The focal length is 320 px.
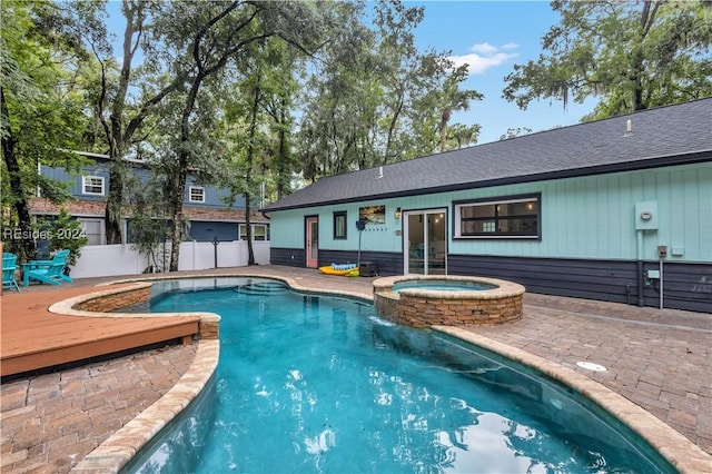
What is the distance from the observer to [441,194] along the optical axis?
8.76 meters

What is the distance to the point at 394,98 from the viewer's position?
64.1ft

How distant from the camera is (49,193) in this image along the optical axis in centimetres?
942

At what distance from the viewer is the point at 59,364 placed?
3.10 metres

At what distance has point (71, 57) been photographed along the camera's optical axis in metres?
11.8

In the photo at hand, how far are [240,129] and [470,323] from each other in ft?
53.4

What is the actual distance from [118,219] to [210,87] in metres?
6.39

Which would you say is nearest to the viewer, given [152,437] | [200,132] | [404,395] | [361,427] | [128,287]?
[152,437]

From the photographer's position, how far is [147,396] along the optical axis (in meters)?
2.67

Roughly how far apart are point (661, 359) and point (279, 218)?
13304 mm

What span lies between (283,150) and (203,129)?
5.43m

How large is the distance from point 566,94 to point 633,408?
15.4 m

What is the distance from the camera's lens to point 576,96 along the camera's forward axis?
45.6 feet

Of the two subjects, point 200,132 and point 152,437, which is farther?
point 200,132

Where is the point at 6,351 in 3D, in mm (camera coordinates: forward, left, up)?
(2873, 3177, -1035)

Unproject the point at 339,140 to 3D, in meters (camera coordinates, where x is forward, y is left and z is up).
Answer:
(18.98, 0.97, 5.77)

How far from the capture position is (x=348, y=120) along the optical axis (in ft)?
58.1

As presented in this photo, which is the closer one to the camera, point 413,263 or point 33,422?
point 33,422

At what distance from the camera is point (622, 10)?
508 inches

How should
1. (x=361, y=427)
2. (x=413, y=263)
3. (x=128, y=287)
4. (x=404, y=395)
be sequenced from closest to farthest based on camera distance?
1. (x=361, y=427)
2. (x=404, y=395)
3. (x=128, y=287)
4. (x=413, y=263)

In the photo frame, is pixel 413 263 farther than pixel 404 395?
Yes

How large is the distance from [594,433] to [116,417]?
3.65 m

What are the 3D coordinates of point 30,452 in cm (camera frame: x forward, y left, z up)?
(195, 201, -133)
